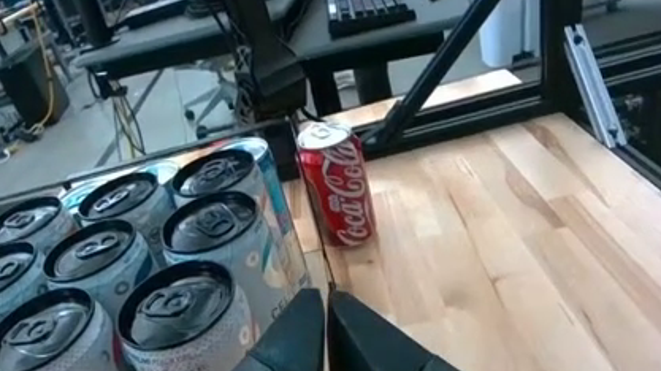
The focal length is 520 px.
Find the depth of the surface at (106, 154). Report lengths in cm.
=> 320.2 centimeters
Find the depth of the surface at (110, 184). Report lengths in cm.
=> 33.4 centimeters
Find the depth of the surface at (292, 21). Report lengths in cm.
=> 103.7 centimeters
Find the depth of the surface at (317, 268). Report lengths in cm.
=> 52.9 centimeters
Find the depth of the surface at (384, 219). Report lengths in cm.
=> 58.2 centimeters
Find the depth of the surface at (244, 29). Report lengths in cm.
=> 60.9 centimeters
